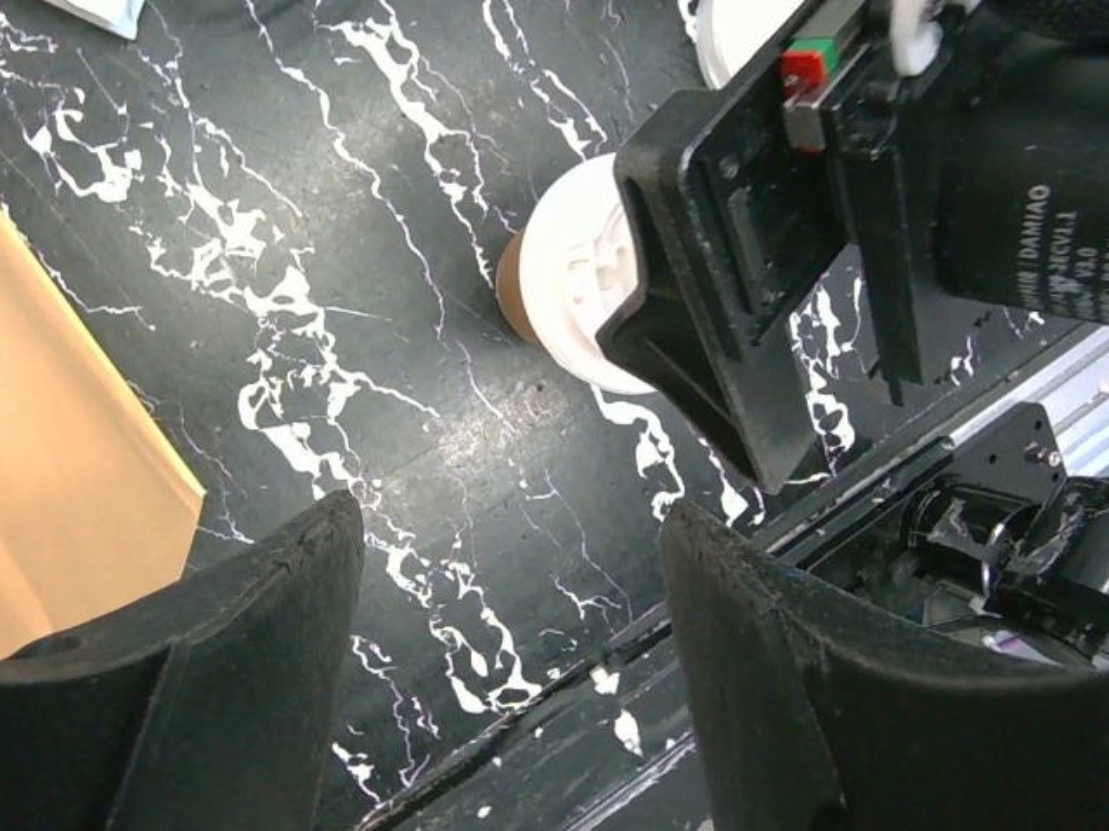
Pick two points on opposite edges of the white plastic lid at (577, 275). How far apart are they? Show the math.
True size ≈ 7.7 cm
Opposite edges: (565, 174), (591, 383)
Size in the image = √((591 - 565)² + (383 - 174)²) = 211 px
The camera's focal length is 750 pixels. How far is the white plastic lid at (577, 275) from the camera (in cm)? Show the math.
Depth = focal length · true size / size in the image = 750 · 7.7 / 211 = 27.4 cm
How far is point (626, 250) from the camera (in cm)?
26.8
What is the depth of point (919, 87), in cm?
12.6
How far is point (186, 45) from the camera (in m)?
0.312
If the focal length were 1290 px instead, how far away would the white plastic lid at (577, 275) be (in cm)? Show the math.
Depth = focal length · true size / size in the image = 1290 · 7.7 / 211 = 47.1 cm
